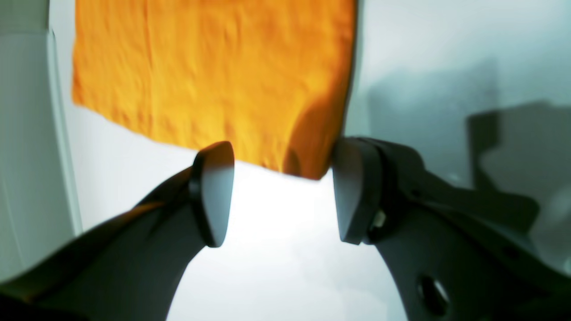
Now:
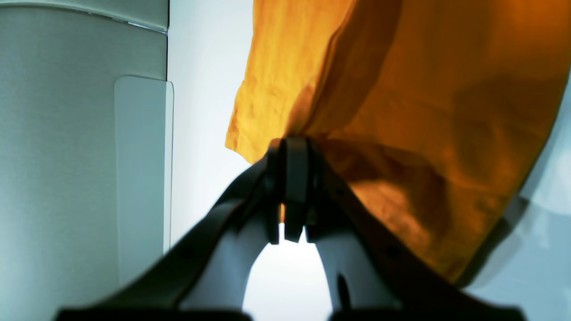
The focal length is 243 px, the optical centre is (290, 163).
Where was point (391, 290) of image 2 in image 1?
on the gripper
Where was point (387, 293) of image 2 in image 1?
on the gripper
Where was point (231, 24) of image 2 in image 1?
out of view
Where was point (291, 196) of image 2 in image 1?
moved
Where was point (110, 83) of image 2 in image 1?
out of view
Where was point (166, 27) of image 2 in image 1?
out of view
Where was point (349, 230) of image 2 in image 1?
on the gripper
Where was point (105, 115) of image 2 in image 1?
out of view
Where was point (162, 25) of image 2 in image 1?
out of view
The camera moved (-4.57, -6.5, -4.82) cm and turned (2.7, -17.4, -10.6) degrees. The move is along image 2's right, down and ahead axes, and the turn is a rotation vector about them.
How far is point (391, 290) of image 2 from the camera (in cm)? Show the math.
Same point in image 1: it moves with the camera, so can't triangulate
Depth by eye ≈ 5.1 cm
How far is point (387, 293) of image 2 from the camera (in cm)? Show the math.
Same point in image 1: it moves with the camera, so can't triangulate
Depth by eye ≈ 5.2 cm
